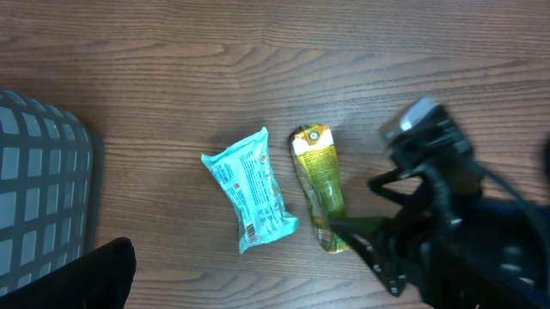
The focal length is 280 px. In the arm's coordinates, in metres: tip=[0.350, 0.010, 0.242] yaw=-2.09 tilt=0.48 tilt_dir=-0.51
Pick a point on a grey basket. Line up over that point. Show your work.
Grey basket: pixel (50, 149)
Spot straight below the gripper: (276, 189)
Error right in the picture: about -0.198 m
Error up in the picture: about 0.041 m
Picture right, in the arm's axes = (cos(yaw), sin(yaw)) = (cos(-2.09), sin(-2.09)) = (-0.496, -0.868)
Picture up, in the arm's axes = (-sin(yaw), cos(yaw)) = (0.868, -0.496)
Move = error right * picture right + error up * picture up = -0.198 * (-0.496, -0.868) + 0.041 * (0.868, -0.496) = (0.134, 0.152) m
Target = tip + move = (0.350, 0.010) + (0.134, 0.152) = (0.484, 0.162) m
Distance to move = sqrt(0.134^2 + 0.152^2) = 0.203 m
Already lined up (within 0.02 m)? 0.203 >= 0.02, so no
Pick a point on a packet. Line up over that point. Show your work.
Packet: pixel (239, 167)
Spot straight below the gripper: (276, 189)
Error right in the picture: about -0.042 m
Error up in the picture: about 0.025 m
Picture right, in the arm's axes = (cos(yaw), sin(yaw)) = (cos(-2.09), sin(-2.09)) = (-0.496, -0.868)
Picture up, in the arm's axes = (-sin(yaw), cos(yaw)) = (0.868, -0.496)
Move = error right * picture right + error up * picture up = -0.042 * (-0.496, -0.868) + 0.025 * (0.868, -0.496) = (0.043, 0.024) m
Target = tip + move = (0.350, 0.010) + (0.043, 0.024) = (0.393, 0.034) m
Distance to move = sqrt(0.043^2 + 0.024^2) = 0.049 m
Already lined up (within 0.02 m)? 0.049 >= 0.02, so no
